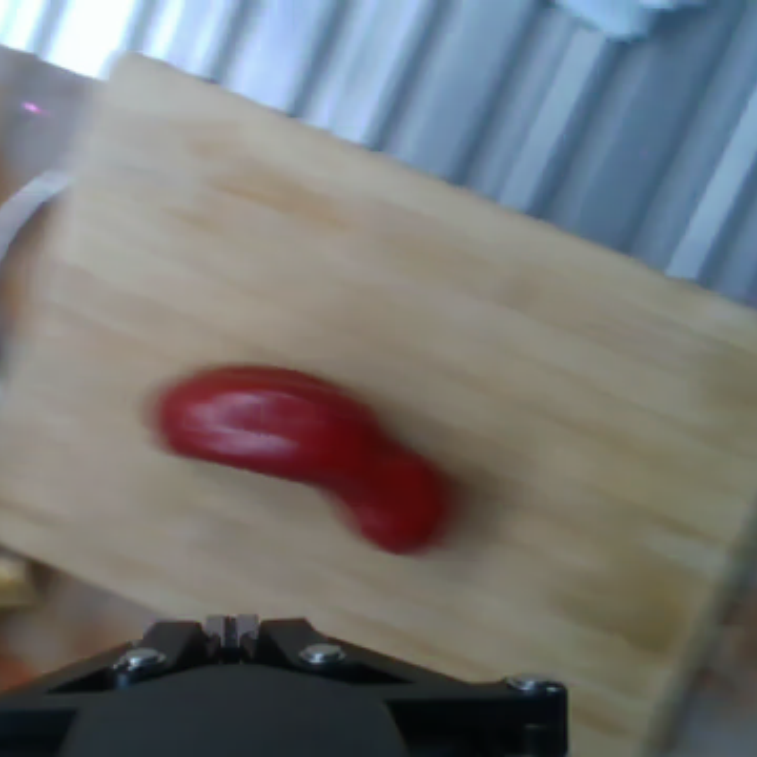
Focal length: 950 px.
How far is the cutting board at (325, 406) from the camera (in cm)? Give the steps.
True size ≈ 33.6 cm
Opposite edges: (36, 286), (729, 574)
Size in the image = √((729 − 36)² + (574 − 286)²) = 750 px
Depth = focal length × true size / size in the image = 950 × 33.6 / 750 = 42.6 cm
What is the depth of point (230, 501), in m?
0.439
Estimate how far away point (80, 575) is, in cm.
45.0
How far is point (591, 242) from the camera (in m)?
0.412
